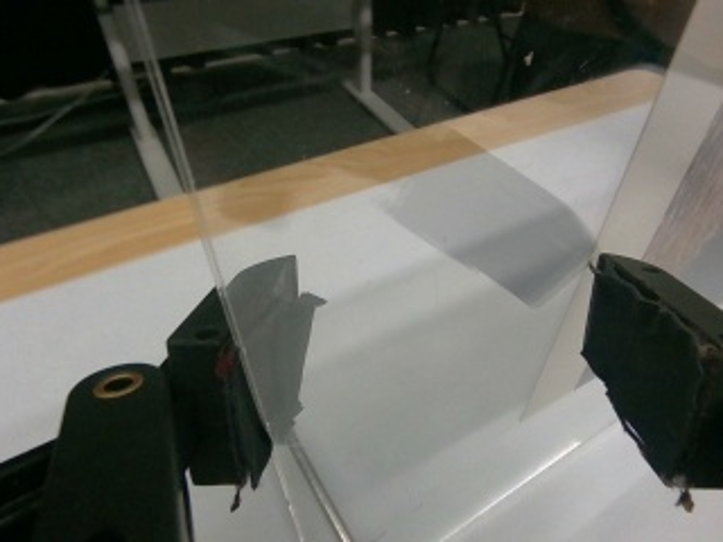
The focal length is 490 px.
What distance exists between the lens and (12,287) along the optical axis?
28.1 centimetres

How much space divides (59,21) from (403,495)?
1.94m

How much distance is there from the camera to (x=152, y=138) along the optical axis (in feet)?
5.08

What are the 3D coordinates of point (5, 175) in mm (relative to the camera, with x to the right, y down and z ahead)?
(-999, -271, 1450)

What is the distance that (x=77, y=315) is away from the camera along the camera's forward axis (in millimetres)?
252

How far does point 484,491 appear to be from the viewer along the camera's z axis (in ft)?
0.61

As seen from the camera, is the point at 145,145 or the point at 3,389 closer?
the point at 3,389

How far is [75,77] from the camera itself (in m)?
1.74

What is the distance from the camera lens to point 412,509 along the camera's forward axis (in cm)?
18.1

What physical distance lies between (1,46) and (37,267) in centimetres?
177.0

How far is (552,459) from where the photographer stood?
7.61 inches

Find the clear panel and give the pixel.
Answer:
(405,260)

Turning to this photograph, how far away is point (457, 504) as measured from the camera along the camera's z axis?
0.18 meters

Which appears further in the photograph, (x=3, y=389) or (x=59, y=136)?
(x=59, y=136)

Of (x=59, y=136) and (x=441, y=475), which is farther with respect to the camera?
(x=59, y=136)

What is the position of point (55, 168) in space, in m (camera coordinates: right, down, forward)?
(-0.880, -0.297, 1.476)

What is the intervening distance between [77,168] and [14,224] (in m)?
0.26

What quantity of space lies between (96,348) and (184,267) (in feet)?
0.20
